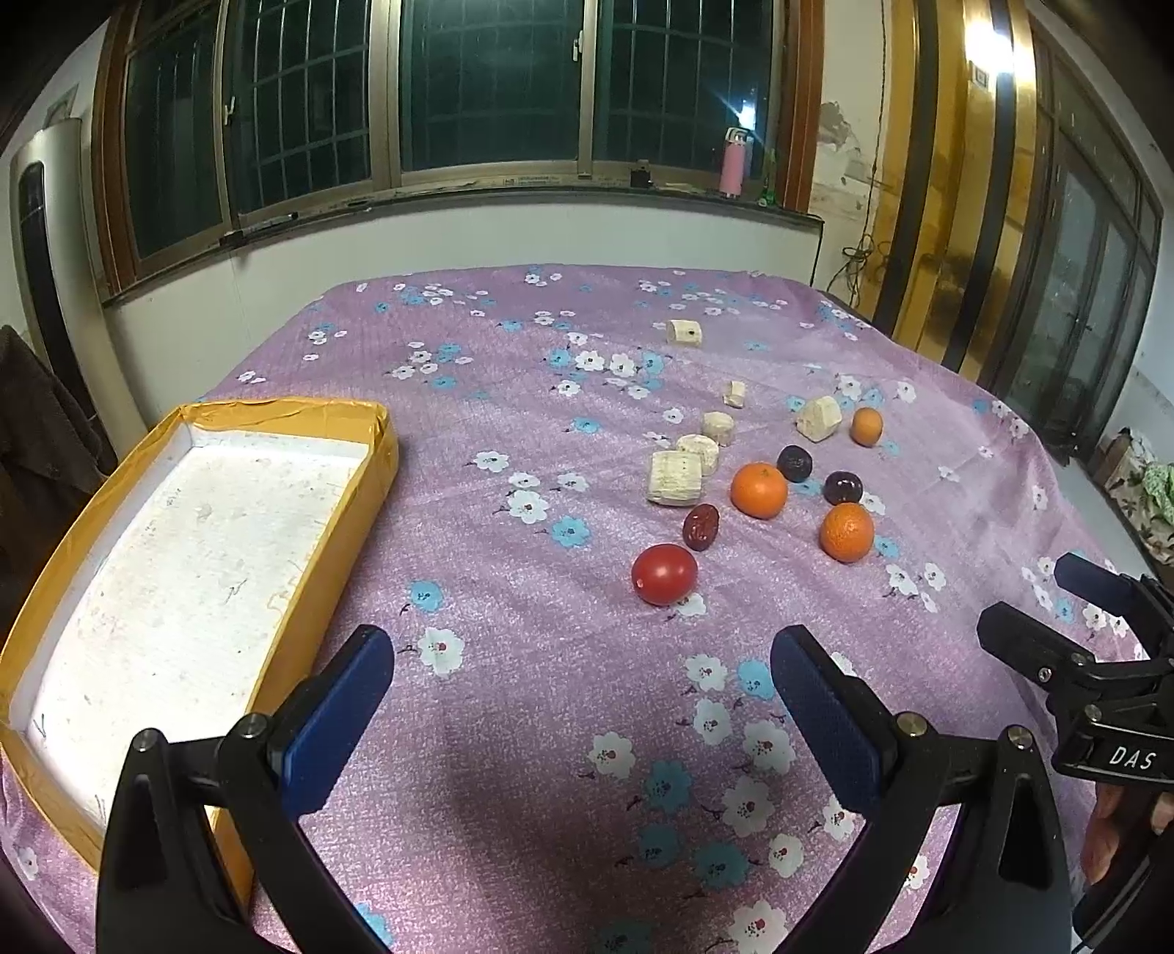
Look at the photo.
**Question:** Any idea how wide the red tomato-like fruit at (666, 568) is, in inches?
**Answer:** 1.2

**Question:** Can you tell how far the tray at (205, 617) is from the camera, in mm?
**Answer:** 172

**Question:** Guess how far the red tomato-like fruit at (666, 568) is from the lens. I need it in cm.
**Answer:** 19.3

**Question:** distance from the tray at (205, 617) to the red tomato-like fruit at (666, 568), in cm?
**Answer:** 24.0

